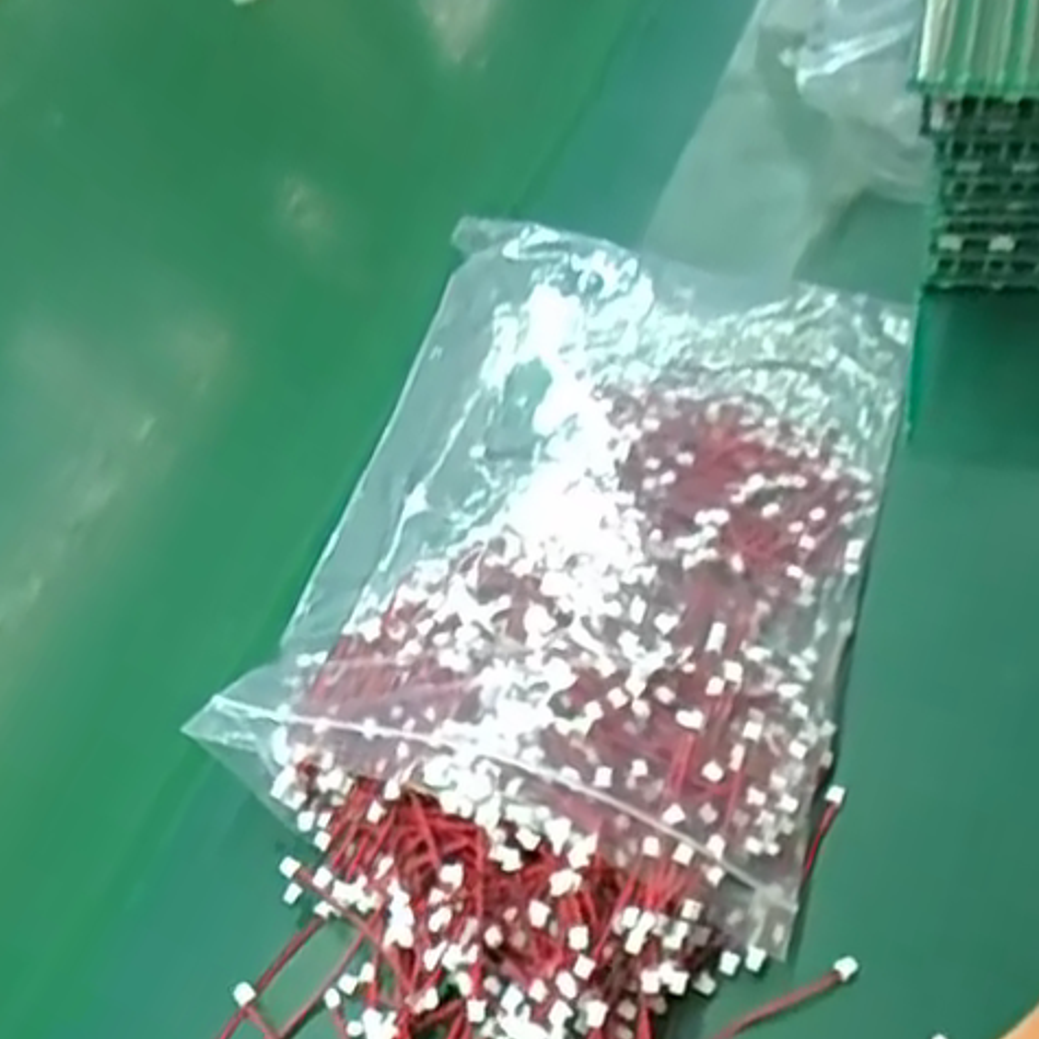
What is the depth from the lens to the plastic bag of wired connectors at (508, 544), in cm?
41.3
